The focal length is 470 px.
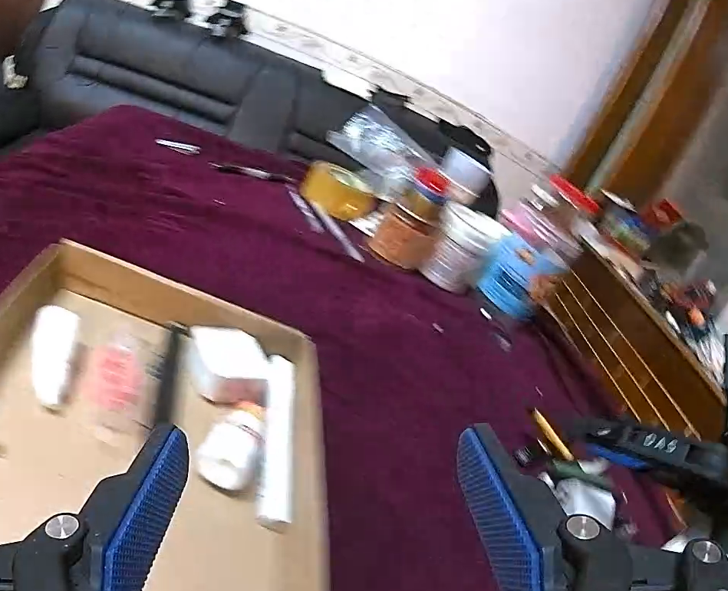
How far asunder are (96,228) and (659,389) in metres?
1.28

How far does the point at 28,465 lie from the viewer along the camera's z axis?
0.19m

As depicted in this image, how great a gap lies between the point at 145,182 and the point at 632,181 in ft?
5.44

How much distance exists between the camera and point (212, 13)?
56.25 inches

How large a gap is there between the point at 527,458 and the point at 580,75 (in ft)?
6.46

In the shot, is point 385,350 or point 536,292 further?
point 536,292

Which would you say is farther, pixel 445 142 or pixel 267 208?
pixel 445 142

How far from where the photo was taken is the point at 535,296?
0.65m

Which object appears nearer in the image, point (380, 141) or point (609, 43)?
point (380, 141)

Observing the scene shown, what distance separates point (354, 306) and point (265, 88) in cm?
122.2

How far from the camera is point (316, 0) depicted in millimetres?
1511

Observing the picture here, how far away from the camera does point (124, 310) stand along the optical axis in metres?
0.32

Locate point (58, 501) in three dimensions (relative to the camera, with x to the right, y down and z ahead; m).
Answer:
(-0.151, 0.104, 0.182)

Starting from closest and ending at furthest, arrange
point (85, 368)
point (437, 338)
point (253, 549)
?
point (253, 549)
point (85, 368)
point (437, 338)

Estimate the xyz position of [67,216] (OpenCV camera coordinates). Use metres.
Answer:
(-0.271, -0.076, 0.369)

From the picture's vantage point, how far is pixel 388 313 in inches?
21.13

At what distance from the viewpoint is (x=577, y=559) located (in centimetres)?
6.7

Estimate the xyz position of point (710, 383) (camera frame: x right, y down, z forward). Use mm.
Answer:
(872, 206, 924)

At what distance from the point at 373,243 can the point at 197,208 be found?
255 mm

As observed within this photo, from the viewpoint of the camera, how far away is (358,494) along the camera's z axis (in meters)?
0.30

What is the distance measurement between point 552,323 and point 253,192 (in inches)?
21.73

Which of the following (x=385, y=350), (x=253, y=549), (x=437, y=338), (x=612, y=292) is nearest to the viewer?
(x=253, y=549)

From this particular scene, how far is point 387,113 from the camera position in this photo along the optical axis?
164.0 cm
